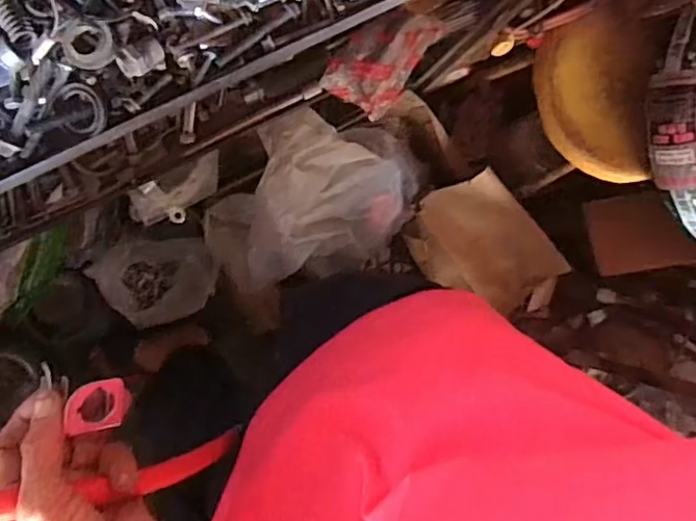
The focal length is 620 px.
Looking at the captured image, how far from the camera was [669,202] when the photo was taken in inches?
35.30

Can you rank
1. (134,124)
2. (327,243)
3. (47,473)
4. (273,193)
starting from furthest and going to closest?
(327,243)
(273,193)
(134,124)
(47,473)

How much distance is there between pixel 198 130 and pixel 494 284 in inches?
25.87

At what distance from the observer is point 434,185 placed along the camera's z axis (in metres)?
1.092

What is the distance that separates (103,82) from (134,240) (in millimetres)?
573

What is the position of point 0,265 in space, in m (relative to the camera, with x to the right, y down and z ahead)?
(-0.481, 0.003, 0.839)

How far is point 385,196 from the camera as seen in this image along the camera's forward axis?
40.08 inches

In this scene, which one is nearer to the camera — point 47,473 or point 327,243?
point 47,473

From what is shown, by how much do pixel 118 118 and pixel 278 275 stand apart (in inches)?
20.65

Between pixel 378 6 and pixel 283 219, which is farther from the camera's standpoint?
pixel 283 219

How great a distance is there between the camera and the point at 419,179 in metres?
1.073

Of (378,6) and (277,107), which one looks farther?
(277,107)

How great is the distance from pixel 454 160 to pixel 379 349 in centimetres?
71.6

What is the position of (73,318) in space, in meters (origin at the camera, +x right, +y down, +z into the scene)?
(-0.471, 0.094, 1.053)

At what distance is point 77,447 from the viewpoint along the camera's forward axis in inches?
14.85

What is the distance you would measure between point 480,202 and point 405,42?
40.8 centimetres

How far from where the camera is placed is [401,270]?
1.218m

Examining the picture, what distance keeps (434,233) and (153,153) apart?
559 mm

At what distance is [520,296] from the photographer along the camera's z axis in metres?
1.162

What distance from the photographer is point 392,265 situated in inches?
47.79

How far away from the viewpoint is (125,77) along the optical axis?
42.8cm

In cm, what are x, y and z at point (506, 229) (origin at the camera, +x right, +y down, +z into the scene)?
(27.3, -6.1, 108.6)

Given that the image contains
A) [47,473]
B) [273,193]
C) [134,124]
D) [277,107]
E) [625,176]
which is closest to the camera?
[47,473]
